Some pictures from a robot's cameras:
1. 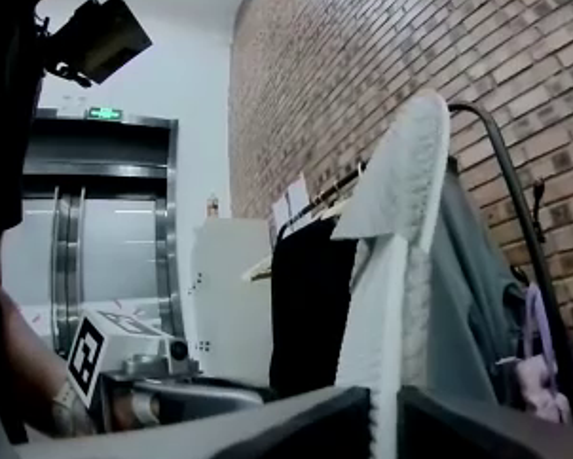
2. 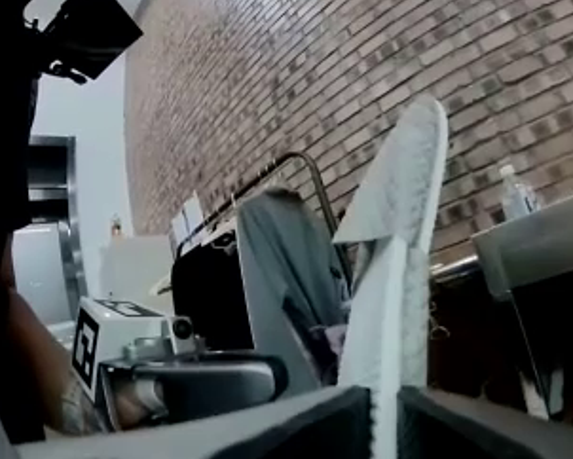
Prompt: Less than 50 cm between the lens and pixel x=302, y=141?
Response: No

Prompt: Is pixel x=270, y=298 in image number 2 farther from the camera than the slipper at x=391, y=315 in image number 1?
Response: Yes

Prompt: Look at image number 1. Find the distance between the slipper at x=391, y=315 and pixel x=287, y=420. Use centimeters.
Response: 5.6 cm

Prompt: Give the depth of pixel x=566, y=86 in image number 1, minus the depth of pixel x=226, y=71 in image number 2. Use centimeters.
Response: -115.2 cm

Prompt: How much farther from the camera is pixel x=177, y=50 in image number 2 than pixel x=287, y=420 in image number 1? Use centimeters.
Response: 207.5 cm

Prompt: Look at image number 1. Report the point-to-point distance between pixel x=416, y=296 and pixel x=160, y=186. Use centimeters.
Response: 310.4 cm

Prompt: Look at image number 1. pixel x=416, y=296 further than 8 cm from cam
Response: Yes

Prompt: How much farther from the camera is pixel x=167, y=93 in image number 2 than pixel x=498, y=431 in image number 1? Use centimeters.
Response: 216.4 cm

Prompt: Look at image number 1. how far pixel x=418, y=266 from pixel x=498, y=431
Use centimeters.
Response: 7.5 cm

